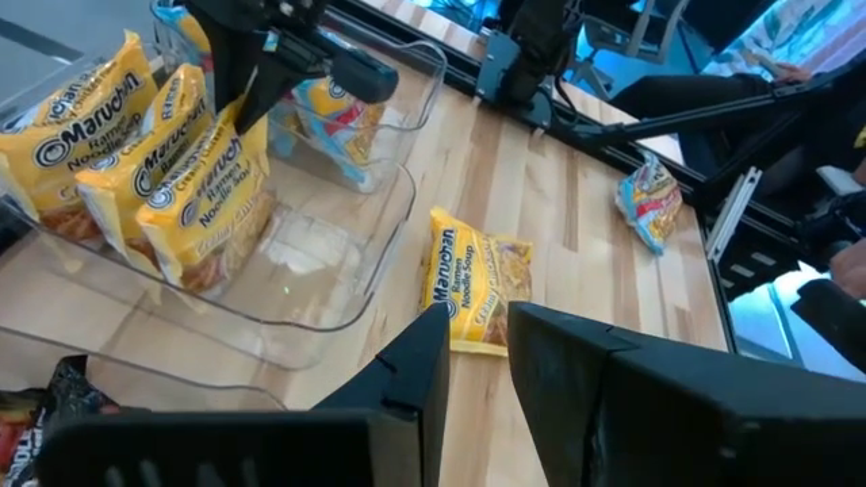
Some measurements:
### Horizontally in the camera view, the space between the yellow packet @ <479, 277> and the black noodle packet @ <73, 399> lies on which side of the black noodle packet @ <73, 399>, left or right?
Right.

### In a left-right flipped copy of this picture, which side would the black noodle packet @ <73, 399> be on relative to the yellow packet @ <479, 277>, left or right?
Right.

